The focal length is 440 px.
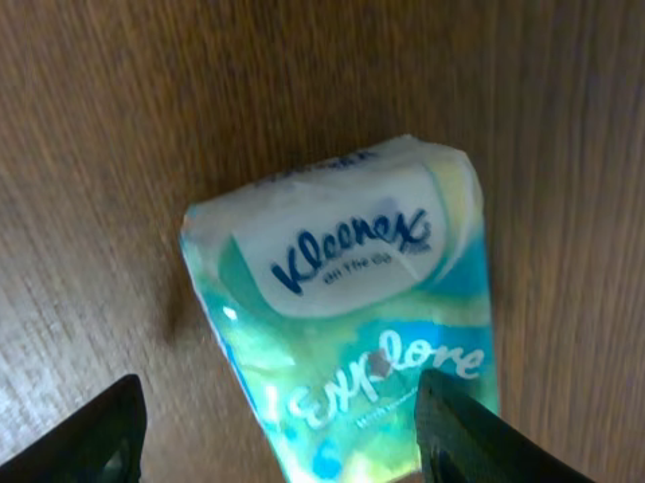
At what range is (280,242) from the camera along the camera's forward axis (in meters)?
0.071

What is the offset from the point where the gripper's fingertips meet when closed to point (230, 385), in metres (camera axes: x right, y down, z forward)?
(-0.015, 0.004, 0.018)

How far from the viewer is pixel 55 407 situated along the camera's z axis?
10.1 centimetres

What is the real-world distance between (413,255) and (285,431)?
43 mm

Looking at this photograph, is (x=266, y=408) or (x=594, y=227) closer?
(x=266, y=408)

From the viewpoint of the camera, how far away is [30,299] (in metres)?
0.091

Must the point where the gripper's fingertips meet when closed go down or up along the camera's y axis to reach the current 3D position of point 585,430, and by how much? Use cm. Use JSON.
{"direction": "down", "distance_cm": 3.2}

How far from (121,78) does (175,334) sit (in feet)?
0.193

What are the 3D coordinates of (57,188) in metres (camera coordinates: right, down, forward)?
(-0.055, -0.011, 0.085)

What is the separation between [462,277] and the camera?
84mm

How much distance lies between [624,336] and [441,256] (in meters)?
0.105

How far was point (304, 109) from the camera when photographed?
94 millimetres

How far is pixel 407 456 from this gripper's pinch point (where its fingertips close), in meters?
0.032

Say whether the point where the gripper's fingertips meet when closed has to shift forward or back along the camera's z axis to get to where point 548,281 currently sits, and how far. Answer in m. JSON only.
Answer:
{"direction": "forward", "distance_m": 0.036}

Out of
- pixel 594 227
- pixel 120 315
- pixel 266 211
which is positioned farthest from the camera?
pixel 594 227

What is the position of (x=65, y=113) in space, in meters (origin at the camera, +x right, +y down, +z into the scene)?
(-0.050, -0.025, 0.081)

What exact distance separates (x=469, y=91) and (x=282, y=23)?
1.81 inches

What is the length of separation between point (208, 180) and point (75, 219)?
2.9 cm

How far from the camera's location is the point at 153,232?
94 mm

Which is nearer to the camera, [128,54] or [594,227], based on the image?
[128,54]

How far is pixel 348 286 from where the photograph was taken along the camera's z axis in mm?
77

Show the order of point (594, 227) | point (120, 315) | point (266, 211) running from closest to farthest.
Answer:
point (266, 211), point (120, 315), point (594, 227)

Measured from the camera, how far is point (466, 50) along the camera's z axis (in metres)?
0.100

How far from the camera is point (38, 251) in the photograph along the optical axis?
88 millimetres

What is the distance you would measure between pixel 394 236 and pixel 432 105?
4.2 cm

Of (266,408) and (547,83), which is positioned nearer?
(266,408)

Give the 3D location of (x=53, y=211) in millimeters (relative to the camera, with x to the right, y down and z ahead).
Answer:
(-56, -6, 86)
